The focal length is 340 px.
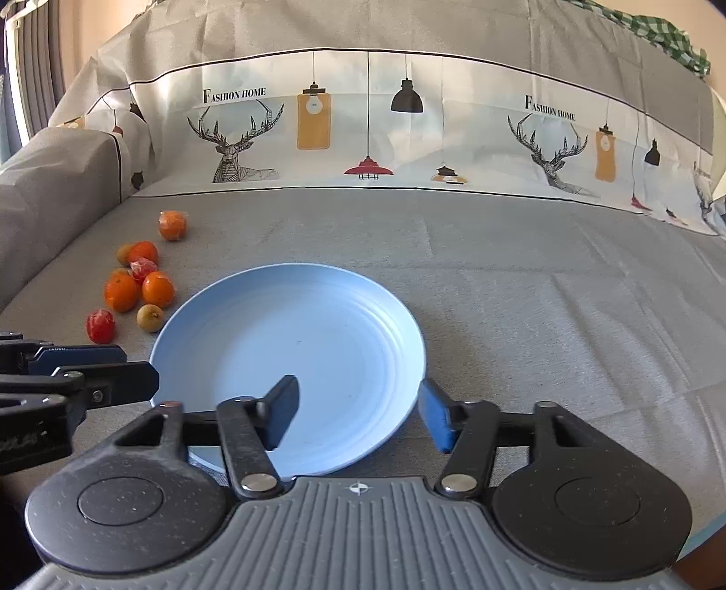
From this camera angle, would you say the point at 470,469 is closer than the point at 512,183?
Yes

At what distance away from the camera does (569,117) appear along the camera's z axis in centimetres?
50.5

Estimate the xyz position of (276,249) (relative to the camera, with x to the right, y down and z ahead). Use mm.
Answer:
(-93, -62, 369)

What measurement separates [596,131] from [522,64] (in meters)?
0.21

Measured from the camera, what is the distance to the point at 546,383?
230 millimetres

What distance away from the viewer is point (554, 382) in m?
0.23

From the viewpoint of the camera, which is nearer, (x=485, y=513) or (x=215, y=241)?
(x=485, y=513)

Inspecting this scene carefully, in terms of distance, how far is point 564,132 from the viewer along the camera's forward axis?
1.708 ft

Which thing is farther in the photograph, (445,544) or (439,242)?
(439,242)

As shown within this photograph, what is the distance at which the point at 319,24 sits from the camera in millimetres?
450

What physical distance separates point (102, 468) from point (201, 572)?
3.3 centimetres

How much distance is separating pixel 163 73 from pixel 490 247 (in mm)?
664

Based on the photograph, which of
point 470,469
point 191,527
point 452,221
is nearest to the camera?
point 191,527

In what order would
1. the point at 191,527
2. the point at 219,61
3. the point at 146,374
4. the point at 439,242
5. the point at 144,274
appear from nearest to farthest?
the point at 191,527 → the point at 146,374 → the point at 144,274 → the point at 439,242 → the point at 219,61

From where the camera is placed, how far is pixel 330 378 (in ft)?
0.77

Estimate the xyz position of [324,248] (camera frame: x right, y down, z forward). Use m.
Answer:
(-0.039, -0.063, 0.369)

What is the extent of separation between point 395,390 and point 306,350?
0.08 m

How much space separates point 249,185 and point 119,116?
0.31m

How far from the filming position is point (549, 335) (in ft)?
0.88

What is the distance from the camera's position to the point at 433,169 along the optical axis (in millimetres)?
543

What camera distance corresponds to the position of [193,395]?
21.5 centimetres

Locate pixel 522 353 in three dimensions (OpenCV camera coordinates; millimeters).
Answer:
(133, 40, 255)

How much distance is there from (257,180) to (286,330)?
0.35 metres
